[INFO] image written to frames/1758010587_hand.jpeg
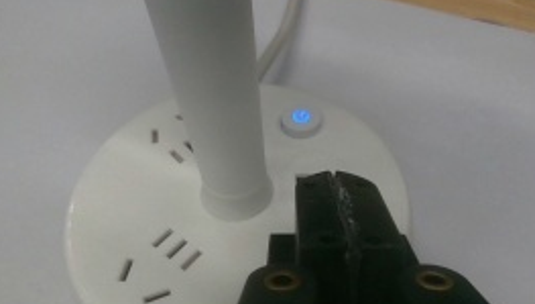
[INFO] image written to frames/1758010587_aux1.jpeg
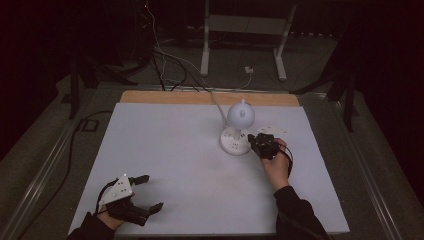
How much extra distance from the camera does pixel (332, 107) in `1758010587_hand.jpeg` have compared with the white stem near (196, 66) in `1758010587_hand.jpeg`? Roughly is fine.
By about 7 centimetres.
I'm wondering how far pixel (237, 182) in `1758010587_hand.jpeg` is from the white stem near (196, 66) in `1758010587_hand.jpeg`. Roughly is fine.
Close to 4 centimetres.
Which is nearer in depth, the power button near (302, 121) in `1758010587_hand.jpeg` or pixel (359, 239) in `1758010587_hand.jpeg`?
Pixel (359, 239) in `1758010587_hand.jpeg`, it seems.
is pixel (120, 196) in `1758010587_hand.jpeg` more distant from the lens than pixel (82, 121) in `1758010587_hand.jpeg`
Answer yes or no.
no
